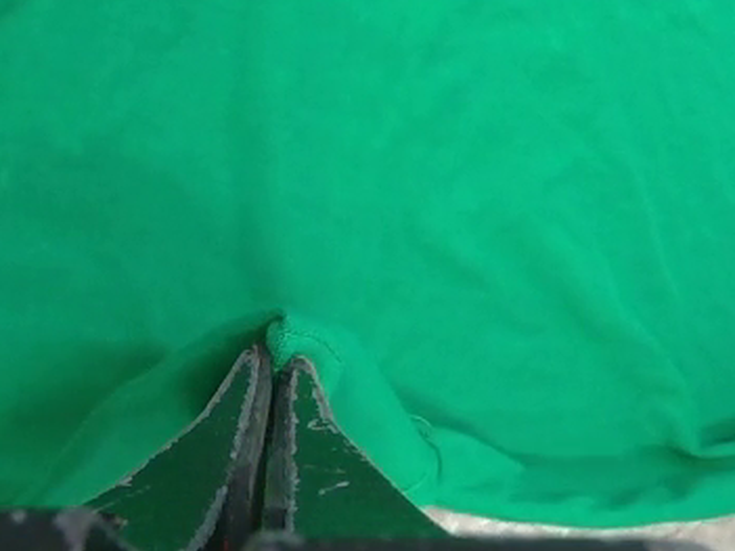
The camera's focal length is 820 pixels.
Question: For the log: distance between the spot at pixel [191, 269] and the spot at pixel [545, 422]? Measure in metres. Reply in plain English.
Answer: Going straight from the spot at pixel [191, 269] to the spot at pixel [545, 422] covers 0.206 m.

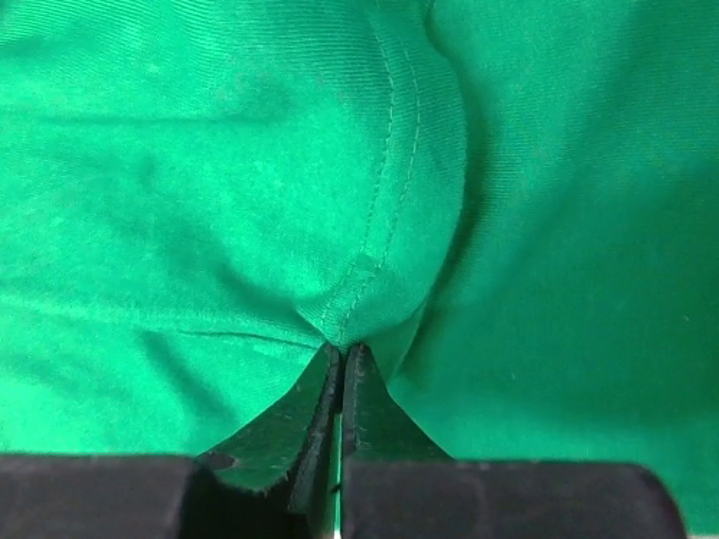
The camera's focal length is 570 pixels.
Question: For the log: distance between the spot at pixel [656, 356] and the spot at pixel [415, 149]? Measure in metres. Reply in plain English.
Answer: Going straight from the spot at pixel [656, 356] to the spot at pixel [415, 149] covers 0.078 m.

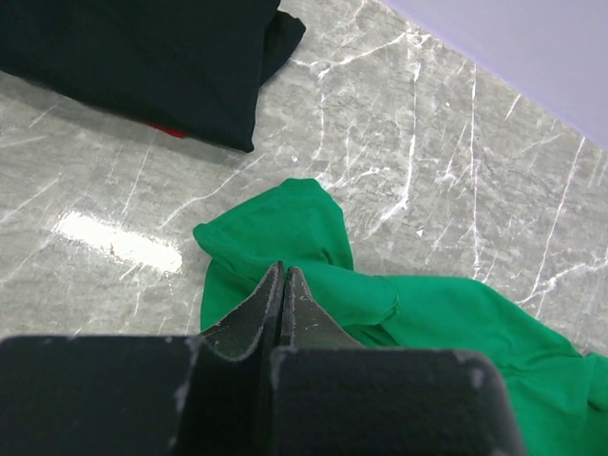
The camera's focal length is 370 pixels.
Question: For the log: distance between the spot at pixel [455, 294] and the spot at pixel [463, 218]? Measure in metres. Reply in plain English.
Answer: Going straight from the spot at pixel [455, 294] to the spot at pixel [463, 218] covers 0.114 m.

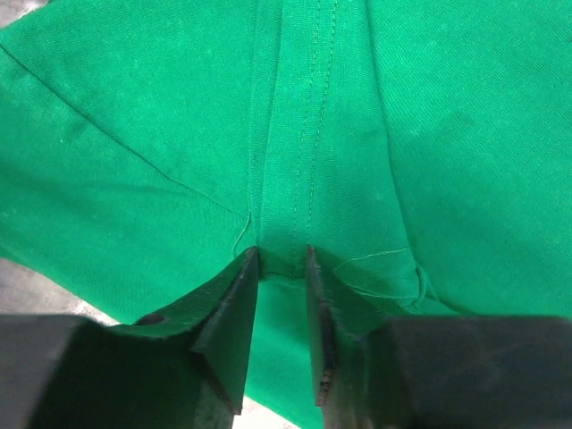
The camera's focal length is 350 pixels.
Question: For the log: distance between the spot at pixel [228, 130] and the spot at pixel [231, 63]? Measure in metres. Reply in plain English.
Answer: Going straight from the spot at pixel [228, 130] to the spot at pixel [231, 63] covers 0.028 m.

